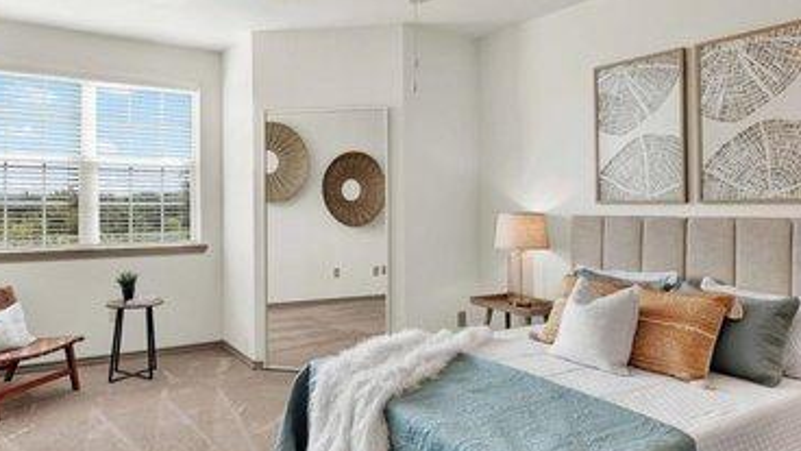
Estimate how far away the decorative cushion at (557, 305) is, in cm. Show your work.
Edges: (581, 271), (536, 341)
Actual size ≈ 43.7 cm
Size in pixels = √((581 - 536)² + (341 - 271)²) = 83 px
Focal length ≈ 620 px
Depth = focal length × actual size / size in pixels = 620 × 43.7 / 83 = 326.4 cm
